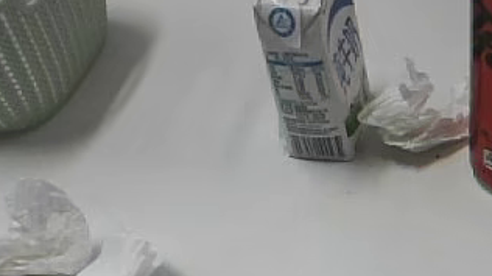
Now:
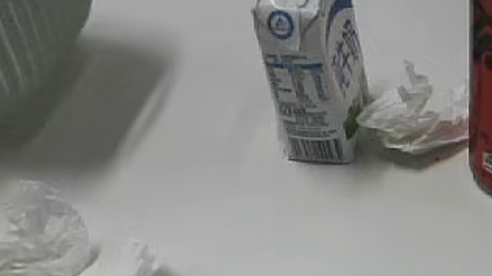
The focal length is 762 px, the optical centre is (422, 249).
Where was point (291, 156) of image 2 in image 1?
[292, 154]
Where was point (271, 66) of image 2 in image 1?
[272, 63]
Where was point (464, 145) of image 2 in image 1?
[465, 143]
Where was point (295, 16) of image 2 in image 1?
[296, 13]
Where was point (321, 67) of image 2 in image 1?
[322, 65]
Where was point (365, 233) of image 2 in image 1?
[365, 230]
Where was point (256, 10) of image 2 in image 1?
[257, 7]
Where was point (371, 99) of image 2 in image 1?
[372, 96]
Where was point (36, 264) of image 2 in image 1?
[38, 261]
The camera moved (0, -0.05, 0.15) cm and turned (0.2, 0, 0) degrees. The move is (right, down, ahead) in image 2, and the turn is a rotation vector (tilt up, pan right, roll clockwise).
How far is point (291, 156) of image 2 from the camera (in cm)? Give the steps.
Same point in image 1: (292, 154)
Lens distortion: small
Without the rotation = (292, 154) rotated by (-0.2, 0, 0) degrees = (292, 157)
Parallax in x = 292 − 291 = 1 px, too small to triangulate
Depth by eye ≈ 45.1 cm
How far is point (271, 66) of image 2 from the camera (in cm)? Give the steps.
Same point in image 1: (272, 63)
Lens distortion: small
Without the rotation = (272, 63) rotated by (-0.2, 0, 0) degrees = (272, 66)
Parallax in x = 272 − 271 = 1 px, too small to triangulate
Depth by eye ≈ 40.1 cm
